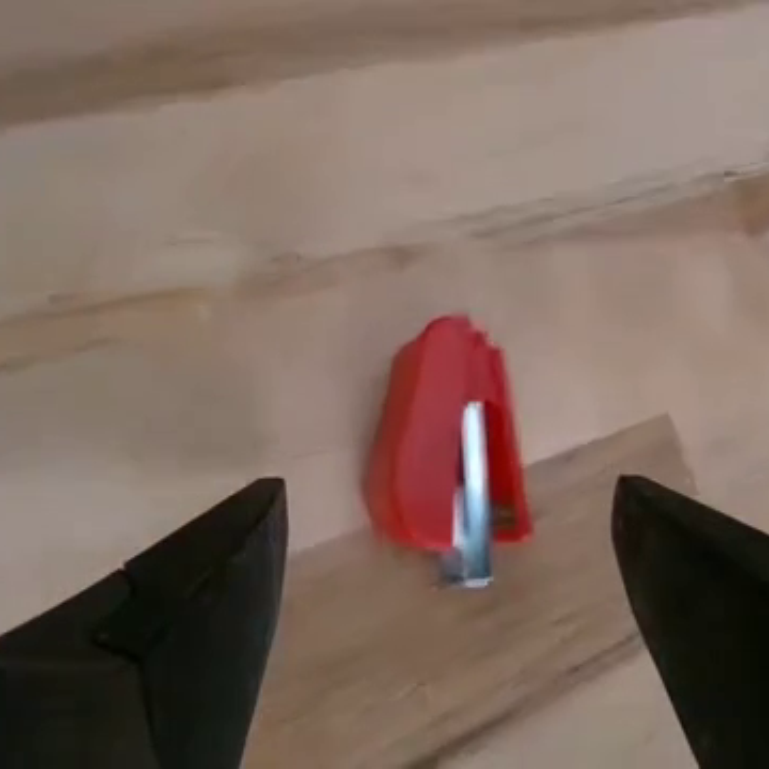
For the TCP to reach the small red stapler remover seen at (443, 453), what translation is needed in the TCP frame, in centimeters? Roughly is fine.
left by 0; up by 0; forward by 1
